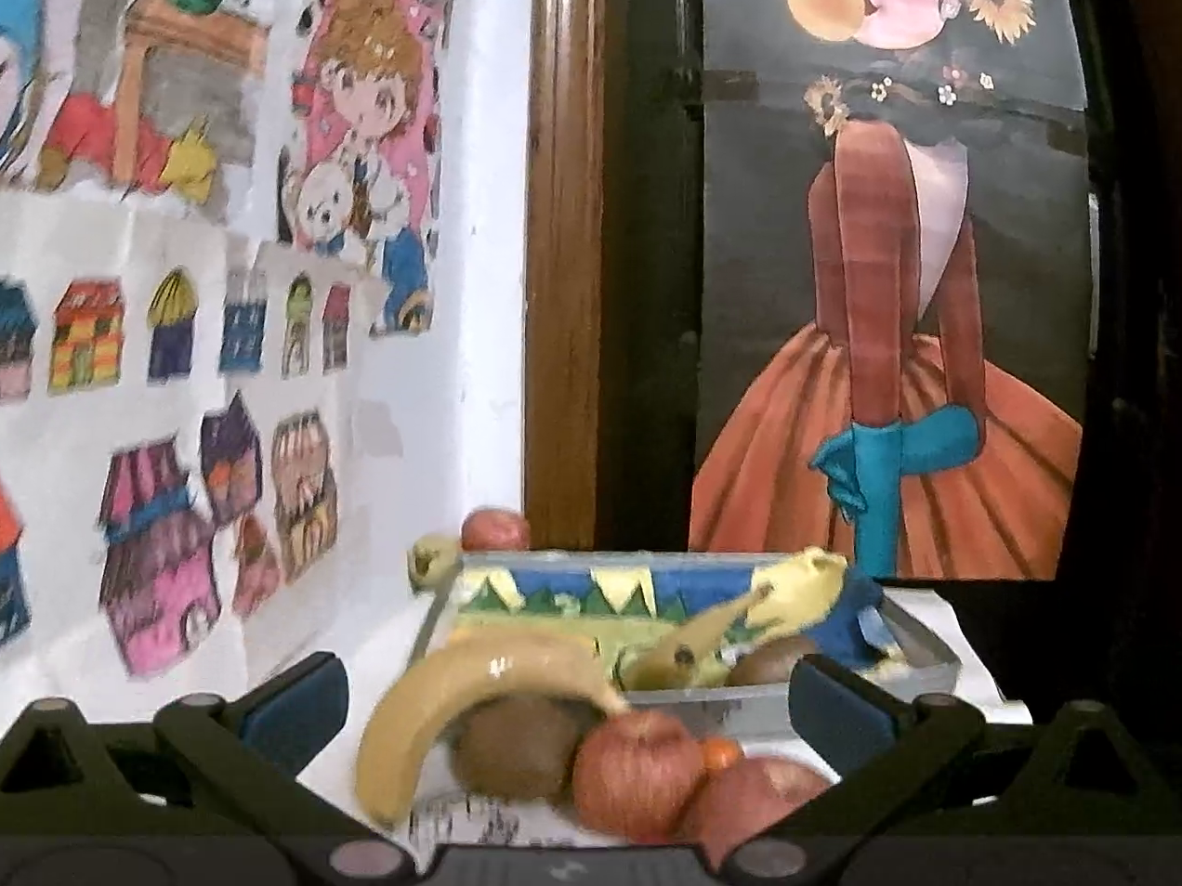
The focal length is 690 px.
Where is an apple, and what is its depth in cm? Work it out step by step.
Position in the image: (495, 528)
Opposite edges: (460, 530), (529, 527)
Apparent span = √((529 − 460)² + (530 − 527)²) = 69 px
Physical span ≈ 6.8 cm
Depth = focal length × physical span / apparent span = 690 × 6.8 / 69 = 68.0 cm
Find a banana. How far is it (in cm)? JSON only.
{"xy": [462, 686], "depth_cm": 34.7}
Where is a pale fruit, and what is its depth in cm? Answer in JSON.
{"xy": [433, 562], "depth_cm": 60.0}
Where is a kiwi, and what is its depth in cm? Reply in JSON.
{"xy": [770, 657], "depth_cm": 38.8}
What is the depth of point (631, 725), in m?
0.32
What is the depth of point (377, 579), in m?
0.56
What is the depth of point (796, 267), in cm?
83.4
